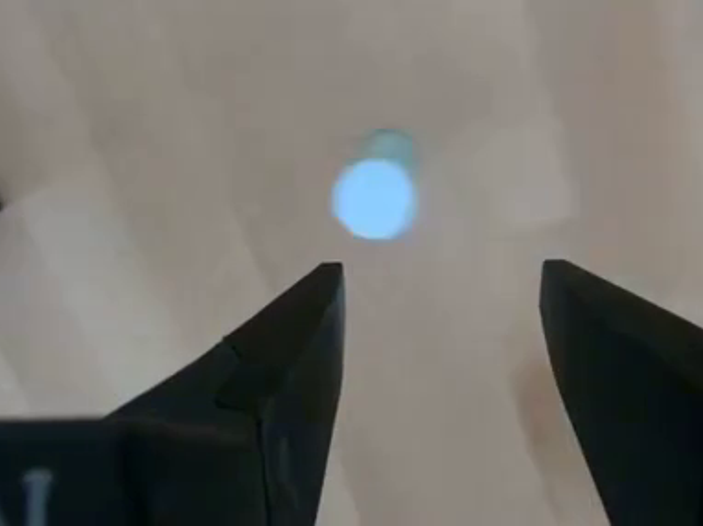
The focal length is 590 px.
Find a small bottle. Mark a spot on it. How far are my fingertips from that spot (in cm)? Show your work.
Where the fingertips would meet: at (441, 290), depth ≈ 10.9 cm
Small bottle: at (376, 199), depth ≈ 18.6 cm
Ahead = object depth - fingertip depth = 18.6 - 10.9 = 7.7 cm
Right of the fingertips ≈ -1.3 cm
Down from the fingertips ≈ -1.5 cm
Straight-line distance = √(ahead² + right² + down²) = √(7.7² + (-1.3)² + (-1.5)²) = 8.0 cm
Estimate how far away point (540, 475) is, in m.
0.287
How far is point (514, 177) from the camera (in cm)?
24.6
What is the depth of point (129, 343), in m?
0.280
